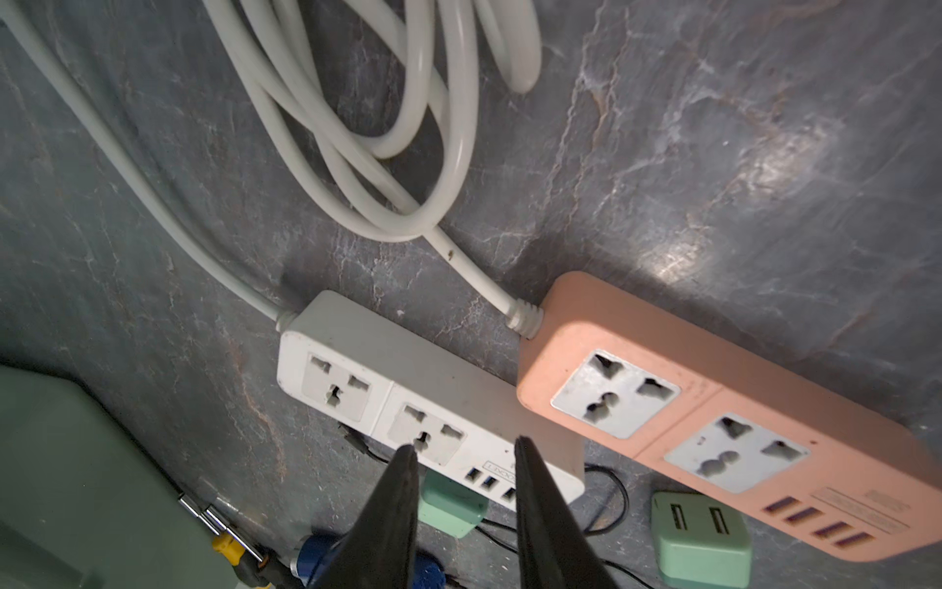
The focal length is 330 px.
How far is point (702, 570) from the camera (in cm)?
17.2
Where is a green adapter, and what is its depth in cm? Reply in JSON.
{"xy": [701, 536], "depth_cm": 16.8}
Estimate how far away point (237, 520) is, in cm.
41.5
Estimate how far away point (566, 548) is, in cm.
6.1
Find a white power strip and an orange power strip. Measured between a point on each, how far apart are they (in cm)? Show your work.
White power strip: pixel (358, 366), depth: about 15.6 cm
Orange power strip: pixel (626, 373), depth: about 11.8 cm
Offset in the image plane: about 10.8 cm
Depth offset = 15.6 - 11.8 = 3.8 cm
Total distance = sqrt(offset in the image plane^2 + depth offset^2) = sqrt(10.8^2 + 3.8^2) = 11.4 cm
